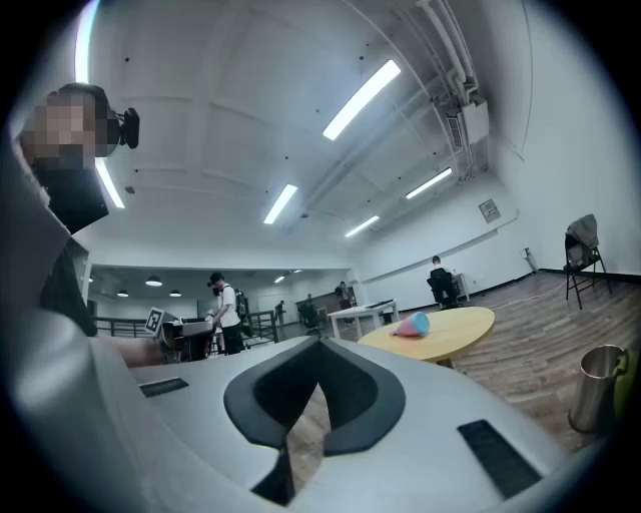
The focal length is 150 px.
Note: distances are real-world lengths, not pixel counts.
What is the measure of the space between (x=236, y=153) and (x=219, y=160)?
42.5 centimetres

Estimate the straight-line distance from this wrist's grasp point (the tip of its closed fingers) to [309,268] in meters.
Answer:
5.627

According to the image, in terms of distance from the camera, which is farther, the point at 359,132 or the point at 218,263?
the point at 218,263

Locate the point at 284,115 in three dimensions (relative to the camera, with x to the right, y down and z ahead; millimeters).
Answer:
(-605, -2435, 2049)

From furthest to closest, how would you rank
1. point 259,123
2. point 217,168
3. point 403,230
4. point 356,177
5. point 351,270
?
point 351,270 > point 403,230 > point 356,177 > point 217,168 > point 259,123

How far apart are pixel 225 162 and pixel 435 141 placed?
4.825 metres

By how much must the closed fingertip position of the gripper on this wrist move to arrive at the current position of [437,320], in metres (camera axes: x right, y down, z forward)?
(0.673, 0.315, 0.587)

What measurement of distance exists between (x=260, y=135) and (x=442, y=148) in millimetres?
4270

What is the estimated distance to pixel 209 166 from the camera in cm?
261.0

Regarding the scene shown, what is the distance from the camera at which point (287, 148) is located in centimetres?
272.0

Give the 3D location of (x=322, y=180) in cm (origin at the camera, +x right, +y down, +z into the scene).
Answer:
(6.1, -197.1, 376.5)

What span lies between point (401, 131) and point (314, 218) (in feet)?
11.864

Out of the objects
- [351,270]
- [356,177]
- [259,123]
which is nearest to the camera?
[259,123]

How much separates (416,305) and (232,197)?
692.6 centimetres

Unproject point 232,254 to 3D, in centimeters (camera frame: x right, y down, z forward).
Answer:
(-253.9, -0.9, 407.6)

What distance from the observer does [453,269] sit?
3.796 metres

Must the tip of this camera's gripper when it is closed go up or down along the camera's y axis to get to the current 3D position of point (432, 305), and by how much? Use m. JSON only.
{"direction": "down", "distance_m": 1.675}

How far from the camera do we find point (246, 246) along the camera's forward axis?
4.423 meters

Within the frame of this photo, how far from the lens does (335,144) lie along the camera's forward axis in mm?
2763

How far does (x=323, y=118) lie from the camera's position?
7.223 feet

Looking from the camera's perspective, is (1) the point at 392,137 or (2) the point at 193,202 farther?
(2) the point at 193,202

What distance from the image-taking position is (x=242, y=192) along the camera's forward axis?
140.36 inches

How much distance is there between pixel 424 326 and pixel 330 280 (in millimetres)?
6877

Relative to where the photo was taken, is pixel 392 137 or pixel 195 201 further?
pixel 195 201

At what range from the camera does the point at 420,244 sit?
4664mm

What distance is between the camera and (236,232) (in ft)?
14.072

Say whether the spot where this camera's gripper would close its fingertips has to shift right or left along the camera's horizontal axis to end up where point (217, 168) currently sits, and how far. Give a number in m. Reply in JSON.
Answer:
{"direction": "left", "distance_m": 2.253}
